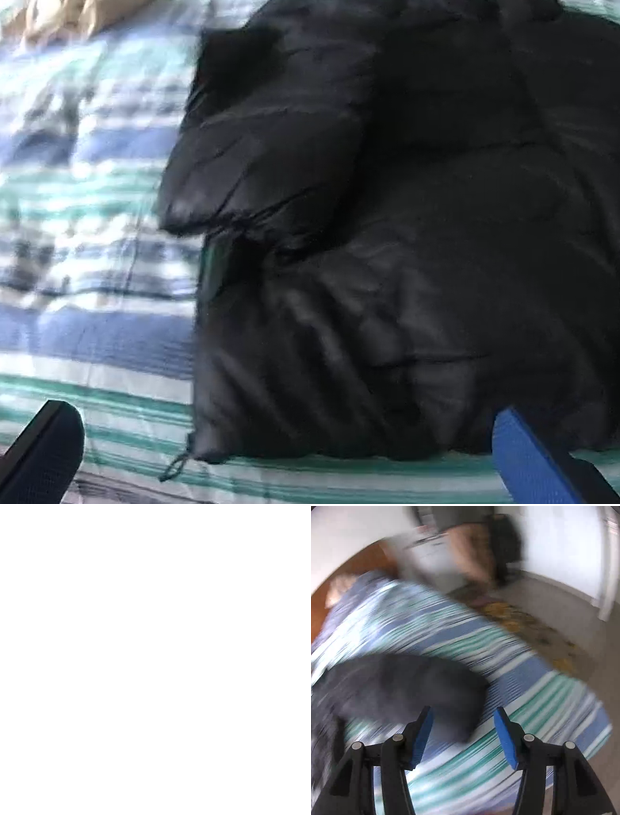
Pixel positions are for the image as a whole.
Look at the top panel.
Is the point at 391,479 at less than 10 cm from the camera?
no
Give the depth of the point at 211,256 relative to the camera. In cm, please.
29.9 cm or so.
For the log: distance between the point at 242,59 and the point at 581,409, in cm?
Approximately 34.4 cm.
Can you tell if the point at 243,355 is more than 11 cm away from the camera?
yes
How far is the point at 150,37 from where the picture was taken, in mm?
I'd say 545 mm.
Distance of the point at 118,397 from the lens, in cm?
It's about 24.8 cm away.
